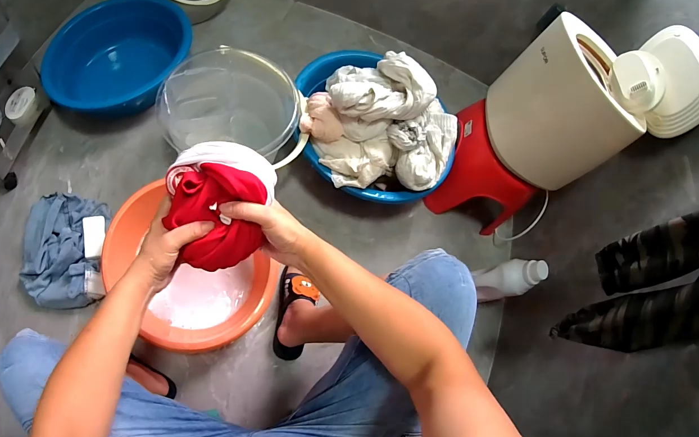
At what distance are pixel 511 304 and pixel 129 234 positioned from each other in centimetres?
106.3

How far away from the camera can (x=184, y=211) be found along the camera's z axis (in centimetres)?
37.4

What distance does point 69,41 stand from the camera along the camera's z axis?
65.4cm

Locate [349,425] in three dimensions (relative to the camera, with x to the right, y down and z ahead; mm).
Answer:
(11, 273, 401)

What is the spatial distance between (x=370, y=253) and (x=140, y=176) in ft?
2.091

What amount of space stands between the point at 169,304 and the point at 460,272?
2.109 ft

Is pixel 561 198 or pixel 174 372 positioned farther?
pixel 561 198

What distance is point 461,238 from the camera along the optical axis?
1055mm

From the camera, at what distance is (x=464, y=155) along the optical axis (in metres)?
0.892

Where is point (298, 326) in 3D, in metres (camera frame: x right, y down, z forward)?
(-0.103, 0.230, 0.704)

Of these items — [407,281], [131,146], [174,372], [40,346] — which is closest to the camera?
[40,346]

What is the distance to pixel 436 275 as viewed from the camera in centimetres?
43.6

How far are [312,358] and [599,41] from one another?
108.3 centimetres

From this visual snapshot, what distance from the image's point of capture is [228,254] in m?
0.406

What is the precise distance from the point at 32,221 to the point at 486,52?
1586mm

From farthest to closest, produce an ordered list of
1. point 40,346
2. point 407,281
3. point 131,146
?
point 131,146 > point 407,281 > point 40,346

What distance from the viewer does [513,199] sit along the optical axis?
2.873ft

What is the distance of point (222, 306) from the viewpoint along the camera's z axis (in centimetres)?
72.8

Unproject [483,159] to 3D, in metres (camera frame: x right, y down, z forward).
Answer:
(0.354, -0.147, 0.848)

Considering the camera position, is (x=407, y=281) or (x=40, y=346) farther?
(x=407, y=281)

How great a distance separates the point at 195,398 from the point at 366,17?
4.468 ft

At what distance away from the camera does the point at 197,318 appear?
0.711m

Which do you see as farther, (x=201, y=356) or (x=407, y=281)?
(x=201, y=356)
